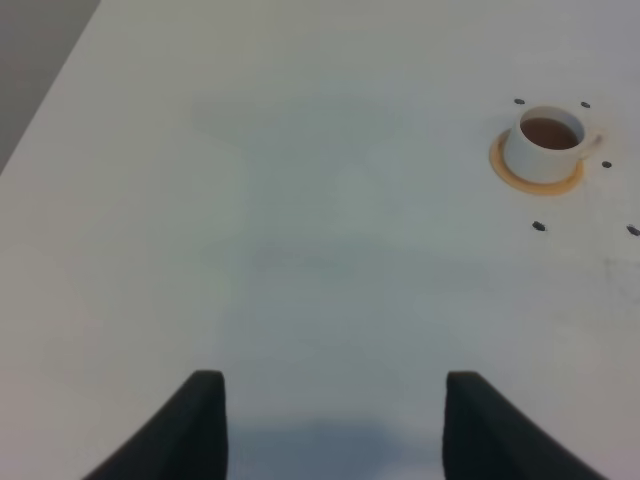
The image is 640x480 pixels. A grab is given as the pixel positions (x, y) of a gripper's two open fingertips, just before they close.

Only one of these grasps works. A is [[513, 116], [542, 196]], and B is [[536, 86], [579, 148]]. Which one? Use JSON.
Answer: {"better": "A", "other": "finger_hits_object"}

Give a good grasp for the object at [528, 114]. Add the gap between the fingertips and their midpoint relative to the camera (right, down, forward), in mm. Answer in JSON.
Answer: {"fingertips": [[492, 139], [595, 170]], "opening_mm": 76, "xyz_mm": [161, -66, 452]}

